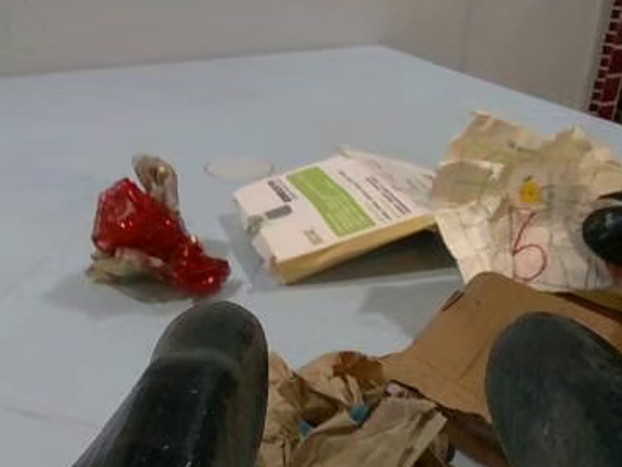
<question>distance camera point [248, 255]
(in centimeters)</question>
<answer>Roughly 37.1 cm</answer>
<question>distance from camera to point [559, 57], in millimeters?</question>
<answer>Roughly 1120 mm</answer>
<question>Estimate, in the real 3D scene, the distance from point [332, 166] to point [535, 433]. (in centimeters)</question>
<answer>Roughly 33.8 cm</answer>
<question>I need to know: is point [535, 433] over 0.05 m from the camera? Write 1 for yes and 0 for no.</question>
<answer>1</answer>
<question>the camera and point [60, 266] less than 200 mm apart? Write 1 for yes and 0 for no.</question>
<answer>0</answer>
